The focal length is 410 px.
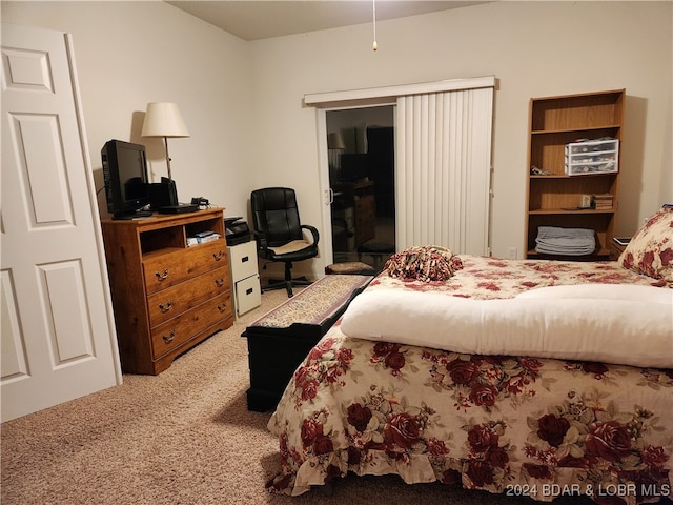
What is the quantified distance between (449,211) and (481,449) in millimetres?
2966

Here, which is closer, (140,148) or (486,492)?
(486,492)

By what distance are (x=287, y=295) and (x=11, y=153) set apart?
2.56 m

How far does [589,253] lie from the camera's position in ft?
11.0

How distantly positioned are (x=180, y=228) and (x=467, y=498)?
7.56 ft

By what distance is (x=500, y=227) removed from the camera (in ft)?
13.0

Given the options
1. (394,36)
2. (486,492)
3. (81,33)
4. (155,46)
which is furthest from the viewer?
(394,36)

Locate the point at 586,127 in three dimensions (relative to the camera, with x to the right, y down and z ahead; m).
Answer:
(2.03, -1.01, 3.36)

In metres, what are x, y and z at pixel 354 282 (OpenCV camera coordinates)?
(0.12, 0.19, 2.67)

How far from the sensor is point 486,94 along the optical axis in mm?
3688

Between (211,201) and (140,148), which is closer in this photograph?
(140,148)

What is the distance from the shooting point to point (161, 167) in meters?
3.32

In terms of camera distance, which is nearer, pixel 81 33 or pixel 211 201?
pixel 81 33

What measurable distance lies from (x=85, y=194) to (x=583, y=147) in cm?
355

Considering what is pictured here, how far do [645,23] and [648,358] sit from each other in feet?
11.0

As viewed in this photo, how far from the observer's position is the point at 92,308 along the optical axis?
2.36 m

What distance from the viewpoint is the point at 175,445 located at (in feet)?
6.15

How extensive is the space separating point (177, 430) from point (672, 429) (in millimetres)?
1935

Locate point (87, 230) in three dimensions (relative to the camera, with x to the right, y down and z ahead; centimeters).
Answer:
(-138, -12, 230)

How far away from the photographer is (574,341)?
4.07 feet

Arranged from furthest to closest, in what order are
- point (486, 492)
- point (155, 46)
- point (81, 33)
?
1. point (155, 46)
2. point (81, 33)
3. point (486, 492)

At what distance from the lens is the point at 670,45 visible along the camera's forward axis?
3254mm

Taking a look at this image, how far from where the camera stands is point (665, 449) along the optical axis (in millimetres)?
1188
